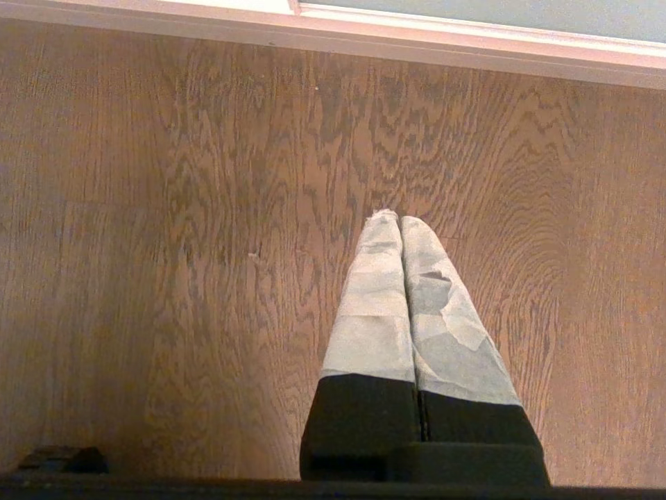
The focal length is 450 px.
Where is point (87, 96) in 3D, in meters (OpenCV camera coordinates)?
(-0.305, -0.191, 0.568)

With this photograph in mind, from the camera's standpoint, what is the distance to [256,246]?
564mm

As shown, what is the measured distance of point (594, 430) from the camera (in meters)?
0.56

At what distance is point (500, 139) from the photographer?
1.803ft

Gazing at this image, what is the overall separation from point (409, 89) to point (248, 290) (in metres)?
0.32

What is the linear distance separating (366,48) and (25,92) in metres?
0.43

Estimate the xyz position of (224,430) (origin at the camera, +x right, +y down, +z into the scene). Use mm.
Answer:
(-137, 229, 572)

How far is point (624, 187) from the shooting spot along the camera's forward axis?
1.801 ft

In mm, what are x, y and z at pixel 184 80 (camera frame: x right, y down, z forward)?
(-183, -211, 563)

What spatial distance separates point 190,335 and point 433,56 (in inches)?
18.03

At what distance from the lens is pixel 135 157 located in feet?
1.86

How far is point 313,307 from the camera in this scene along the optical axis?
1.848 feet

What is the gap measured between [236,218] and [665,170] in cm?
55.1

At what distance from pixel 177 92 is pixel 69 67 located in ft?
0.46

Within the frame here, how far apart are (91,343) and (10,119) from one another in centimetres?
29.6

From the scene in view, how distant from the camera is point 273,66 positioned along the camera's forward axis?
55.9cm

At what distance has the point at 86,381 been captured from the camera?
0.58 m

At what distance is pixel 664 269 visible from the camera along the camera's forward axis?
1.817 feet
